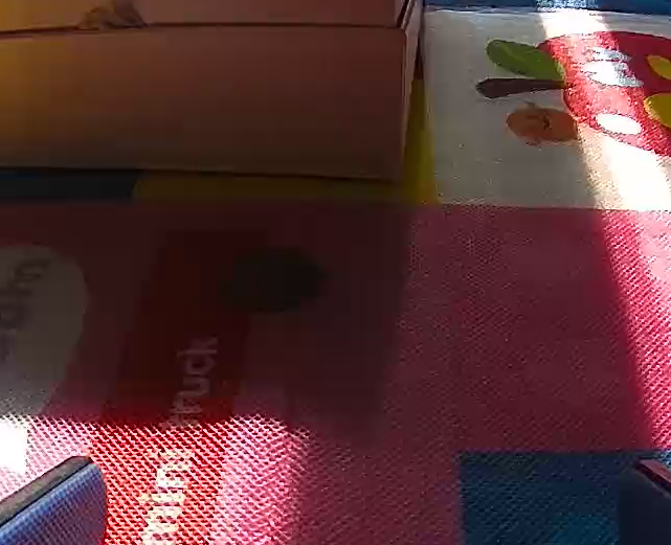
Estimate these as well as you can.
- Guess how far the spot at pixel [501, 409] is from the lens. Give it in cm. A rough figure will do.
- I'd say 17cm.
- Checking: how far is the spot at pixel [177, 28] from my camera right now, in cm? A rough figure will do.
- Looks like 22cm.
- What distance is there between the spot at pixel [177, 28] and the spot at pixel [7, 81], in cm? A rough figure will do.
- It comes to 7cm.
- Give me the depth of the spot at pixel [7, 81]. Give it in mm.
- The spot at pixel [7, 81] sits about 241mm away.
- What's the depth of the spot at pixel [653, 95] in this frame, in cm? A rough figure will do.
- I'd estimate 30cm.
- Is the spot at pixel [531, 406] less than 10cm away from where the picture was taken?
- No
